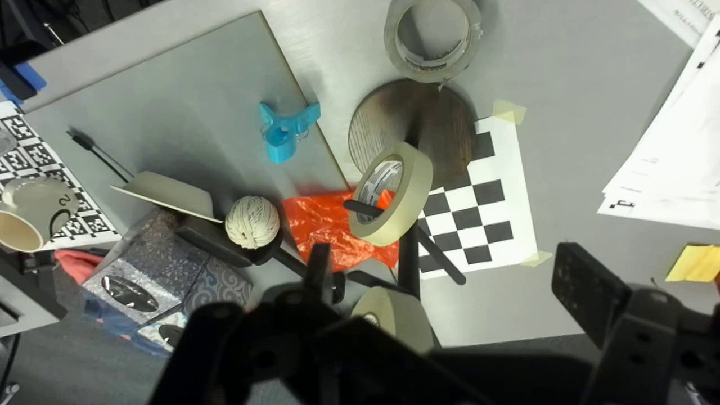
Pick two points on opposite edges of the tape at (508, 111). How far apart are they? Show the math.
Physical size ≈ 4.4 cm
Opposite edges: (493, 106), (524, 117)
Size in the image = sqrt((524 - 493)^2 + (117 - 106)^2) = 33 px
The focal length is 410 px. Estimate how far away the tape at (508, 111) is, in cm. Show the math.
Depth = focal length * physical size / size in the image = 410 * 4.4 / 33 = 54.7 cm
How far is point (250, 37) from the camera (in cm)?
50.7
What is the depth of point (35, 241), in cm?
67.1
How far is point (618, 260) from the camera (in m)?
0.666
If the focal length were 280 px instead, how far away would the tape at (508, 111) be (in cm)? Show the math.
Depth = focal length * physical size / size in the image = 280 * 4.4 / 33 = 37.3 cm
